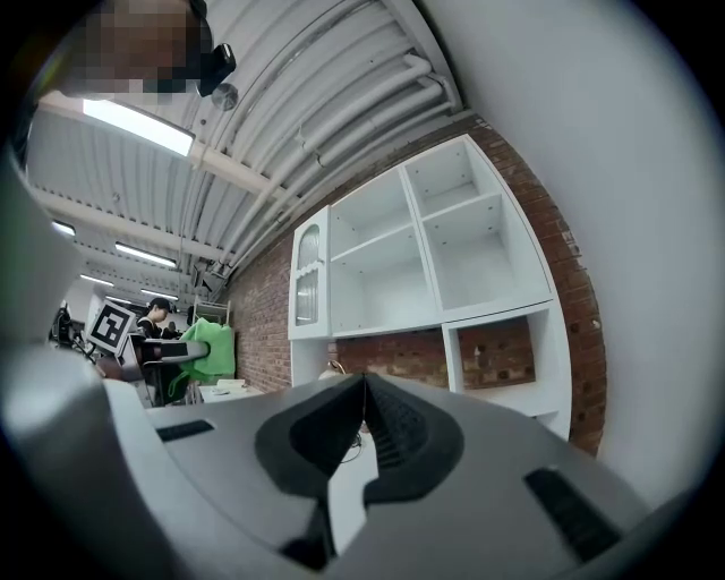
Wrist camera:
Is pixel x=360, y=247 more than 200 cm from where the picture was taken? no
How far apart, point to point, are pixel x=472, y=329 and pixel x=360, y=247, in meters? 0.562 m
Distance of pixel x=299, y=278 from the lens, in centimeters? 85.0 cm
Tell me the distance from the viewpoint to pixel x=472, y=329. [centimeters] 62.1 cm
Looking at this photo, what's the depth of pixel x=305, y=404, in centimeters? 6.4 cm
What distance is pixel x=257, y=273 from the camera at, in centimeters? 226.4 cm
